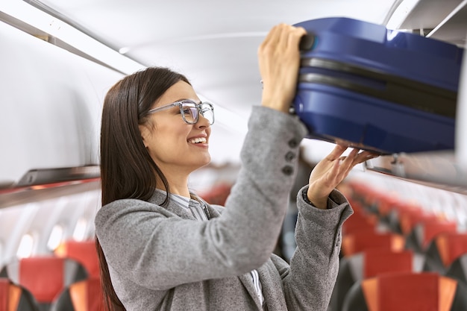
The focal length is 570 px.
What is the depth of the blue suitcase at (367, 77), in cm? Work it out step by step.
Endpoints: (297, 85), (458, 85)
Physical span: about 34.6 cm
Span in the image = 458 - 297 = 161 px
Distance from the camera = focal length * physical span / span in the image = 570 * 34.6 / 161 = 122.5 cm
